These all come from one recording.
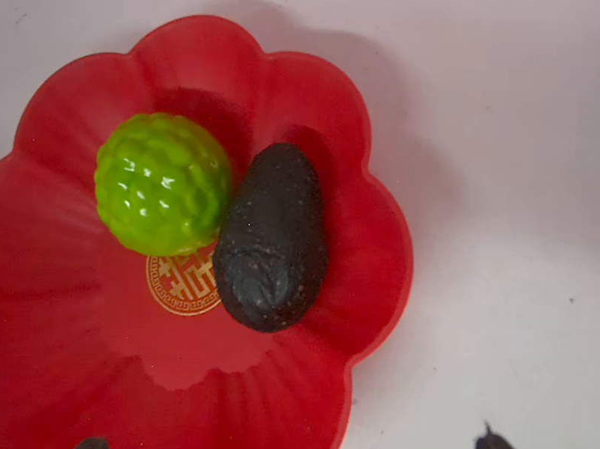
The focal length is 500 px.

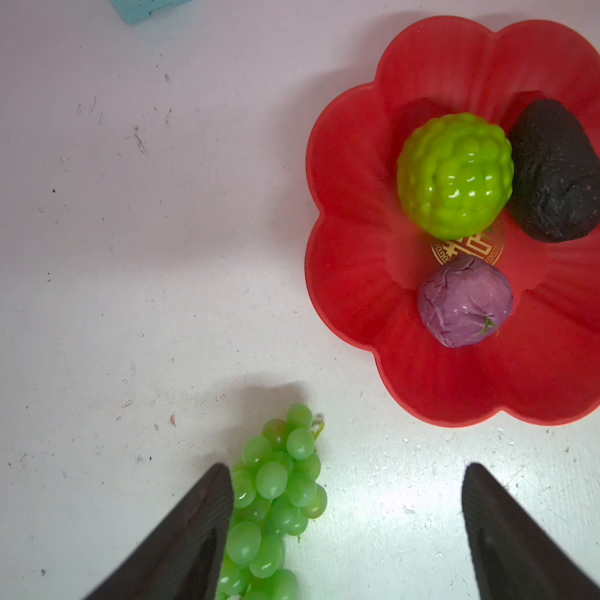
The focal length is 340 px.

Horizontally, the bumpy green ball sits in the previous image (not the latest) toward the left.
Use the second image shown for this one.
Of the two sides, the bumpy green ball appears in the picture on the right.
